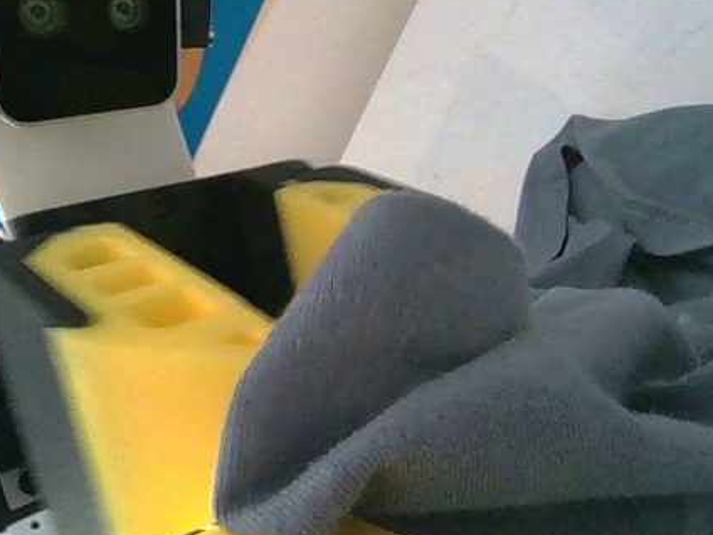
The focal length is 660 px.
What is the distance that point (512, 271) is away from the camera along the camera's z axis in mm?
95

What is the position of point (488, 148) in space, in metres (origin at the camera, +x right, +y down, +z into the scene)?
(0.092, -0.083, 0.482)

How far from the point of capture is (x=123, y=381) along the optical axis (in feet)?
0.269

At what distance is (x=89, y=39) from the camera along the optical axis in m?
0.136

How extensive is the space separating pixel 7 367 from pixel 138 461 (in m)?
0.037

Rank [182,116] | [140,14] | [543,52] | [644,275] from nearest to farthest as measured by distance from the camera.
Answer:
[140,14], [644,275], [543,52], [182,116]

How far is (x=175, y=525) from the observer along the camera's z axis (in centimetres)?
8.5

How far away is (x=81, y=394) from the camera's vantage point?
8.3cm

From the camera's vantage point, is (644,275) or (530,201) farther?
(530,201)

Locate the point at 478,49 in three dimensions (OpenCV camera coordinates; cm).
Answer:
(9.6, -17.3, 54.8)

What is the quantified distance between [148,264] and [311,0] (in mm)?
667

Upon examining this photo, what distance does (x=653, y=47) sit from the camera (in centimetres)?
38.6

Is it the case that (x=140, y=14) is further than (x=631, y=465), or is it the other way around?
(x=140, y=14)

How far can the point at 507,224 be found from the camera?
431 mm

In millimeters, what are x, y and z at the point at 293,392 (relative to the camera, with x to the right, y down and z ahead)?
(-7, 14, 75)

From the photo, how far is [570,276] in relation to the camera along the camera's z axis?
0.999ft

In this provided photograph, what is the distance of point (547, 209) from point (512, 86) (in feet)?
0.478

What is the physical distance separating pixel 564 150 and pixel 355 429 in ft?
1.091

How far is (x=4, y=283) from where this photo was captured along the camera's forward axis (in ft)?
0.316

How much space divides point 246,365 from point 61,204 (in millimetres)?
87

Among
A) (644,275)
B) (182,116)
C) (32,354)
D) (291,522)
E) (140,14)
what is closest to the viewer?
(291,522)

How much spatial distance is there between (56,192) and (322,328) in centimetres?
9.4

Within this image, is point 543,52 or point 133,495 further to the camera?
point 543,52
